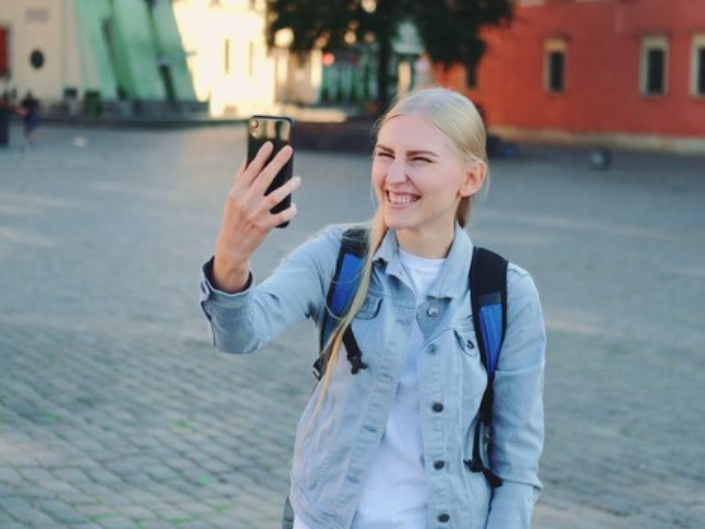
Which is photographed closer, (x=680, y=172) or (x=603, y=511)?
(x=603, y=511)

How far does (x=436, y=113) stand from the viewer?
3.07 metres

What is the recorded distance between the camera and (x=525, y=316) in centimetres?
321

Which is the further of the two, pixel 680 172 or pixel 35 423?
pixel 680 172

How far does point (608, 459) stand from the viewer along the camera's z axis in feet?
25.6

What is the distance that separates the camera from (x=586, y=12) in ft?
160

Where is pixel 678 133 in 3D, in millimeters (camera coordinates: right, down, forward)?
(9392, -3788, 44728)

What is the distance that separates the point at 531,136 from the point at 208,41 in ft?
64.1

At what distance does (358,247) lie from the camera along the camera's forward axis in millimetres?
3190

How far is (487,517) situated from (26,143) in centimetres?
3694

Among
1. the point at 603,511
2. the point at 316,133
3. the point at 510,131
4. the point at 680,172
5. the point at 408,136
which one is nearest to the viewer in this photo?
the point at 408,136

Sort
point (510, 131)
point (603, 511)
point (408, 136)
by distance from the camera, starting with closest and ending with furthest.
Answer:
point (408, 136), point (603, 511), point (510, 131)

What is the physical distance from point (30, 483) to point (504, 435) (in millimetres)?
3966

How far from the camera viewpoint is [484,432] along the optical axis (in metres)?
3.25

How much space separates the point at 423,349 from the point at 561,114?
156ft

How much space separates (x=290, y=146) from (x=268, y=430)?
558 centimetres

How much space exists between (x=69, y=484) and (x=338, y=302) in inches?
155

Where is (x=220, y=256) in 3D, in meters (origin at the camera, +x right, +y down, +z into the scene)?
(-0.24, -0.01, 2.79)

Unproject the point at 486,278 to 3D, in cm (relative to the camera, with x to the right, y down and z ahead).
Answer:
(27, 3, 319)

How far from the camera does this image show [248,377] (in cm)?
973

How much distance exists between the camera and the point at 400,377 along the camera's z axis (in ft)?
10.1

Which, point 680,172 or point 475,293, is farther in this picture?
point 680,172

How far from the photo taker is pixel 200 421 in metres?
8.32
